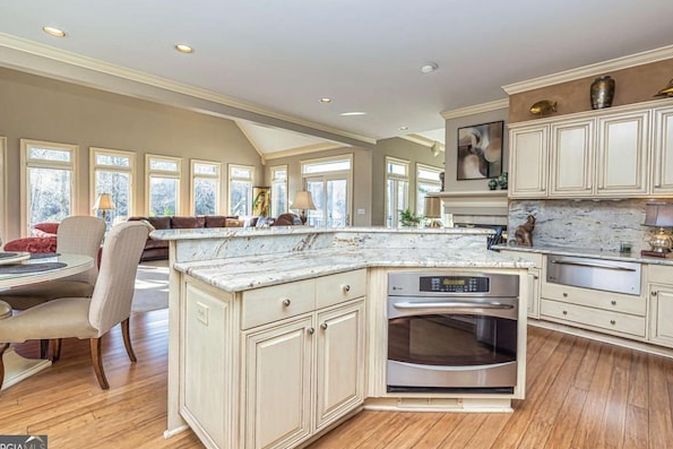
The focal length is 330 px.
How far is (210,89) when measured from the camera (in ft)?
13.9

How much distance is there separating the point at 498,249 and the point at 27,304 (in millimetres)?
4372

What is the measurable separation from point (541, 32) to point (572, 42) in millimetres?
415

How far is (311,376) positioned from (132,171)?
25.9 feet

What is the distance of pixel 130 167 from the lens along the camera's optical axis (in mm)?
7664

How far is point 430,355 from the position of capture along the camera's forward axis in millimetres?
1954

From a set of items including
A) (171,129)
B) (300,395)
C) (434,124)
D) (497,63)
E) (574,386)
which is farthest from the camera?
(171,129)

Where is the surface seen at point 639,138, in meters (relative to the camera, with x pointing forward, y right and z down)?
(2.98, 2.75, -0.78)

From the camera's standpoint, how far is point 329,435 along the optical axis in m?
1.76

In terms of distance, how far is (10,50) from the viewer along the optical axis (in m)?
2.99

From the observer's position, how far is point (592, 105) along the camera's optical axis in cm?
329

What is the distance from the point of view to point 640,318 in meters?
2.81

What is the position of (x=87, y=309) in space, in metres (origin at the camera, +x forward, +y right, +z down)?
(2.18, -1.63, 0.55)

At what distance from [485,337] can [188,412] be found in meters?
1.68

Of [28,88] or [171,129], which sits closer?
[28,88]

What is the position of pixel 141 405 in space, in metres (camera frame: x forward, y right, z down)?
(1.99, -1.16, 1.07)

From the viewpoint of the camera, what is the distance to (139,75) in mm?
3699

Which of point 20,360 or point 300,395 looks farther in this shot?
point 20,360

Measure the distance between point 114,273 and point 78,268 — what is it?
0.29 m

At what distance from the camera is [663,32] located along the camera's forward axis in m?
2.67

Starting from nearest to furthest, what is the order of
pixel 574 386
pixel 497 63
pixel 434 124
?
pixel 574 386 < pixel 497 63 < pixel 434 124

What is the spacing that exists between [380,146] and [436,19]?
202 inches

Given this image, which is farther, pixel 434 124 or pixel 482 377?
pixel 434 124
